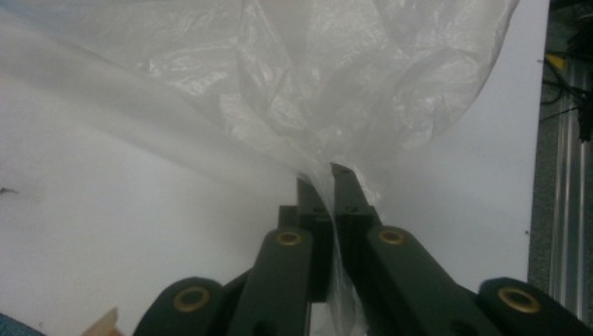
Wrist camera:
What is the depth value of the point at (516, 95)?
19.7 cm

What is the depth value of the point at (42, 168)?
16.5 cm

What is the depth value of the point at (572, 195)?
91.0 cm

What is the depth value of the point at (80, 55)?
19.6 cm

What is the depth value of the point at (458, 181)?
17.2 cm

What is the depth value of the point at (214, 268)?
14.8 cm

